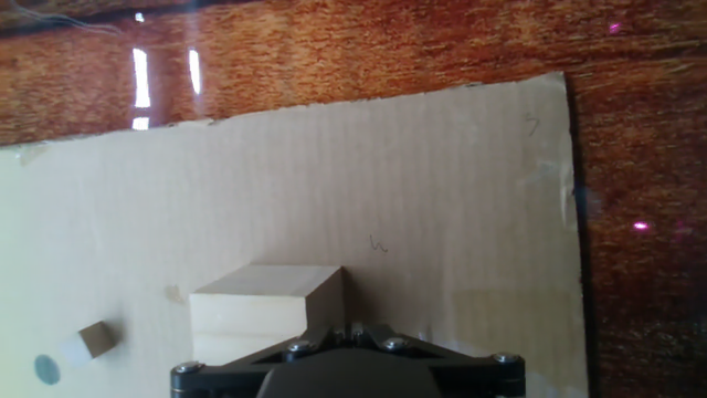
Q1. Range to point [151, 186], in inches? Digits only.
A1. 12.2

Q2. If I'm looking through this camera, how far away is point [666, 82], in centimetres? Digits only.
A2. 23.7

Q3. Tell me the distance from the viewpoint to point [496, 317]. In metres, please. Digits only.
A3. 0.261

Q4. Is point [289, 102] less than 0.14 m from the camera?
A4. no

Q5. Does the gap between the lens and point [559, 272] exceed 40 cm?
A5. no

